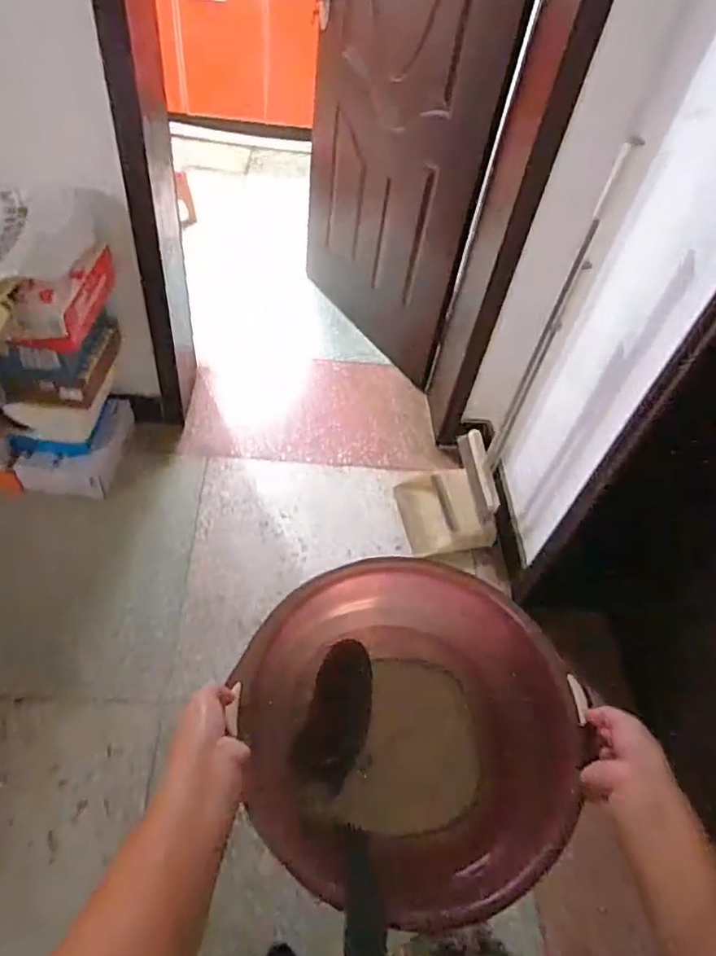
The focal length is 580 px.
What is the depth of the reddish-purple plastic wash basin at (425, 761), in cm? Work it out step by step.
Edge pixels: (411, 556), (411, 931)
Actual span: about 40.1 cm
Apparent span = 931 - 556 = 375 px
Depth = focal length * actual span / apparent span = 580 * 40.1 / 375 = 62.0 cm
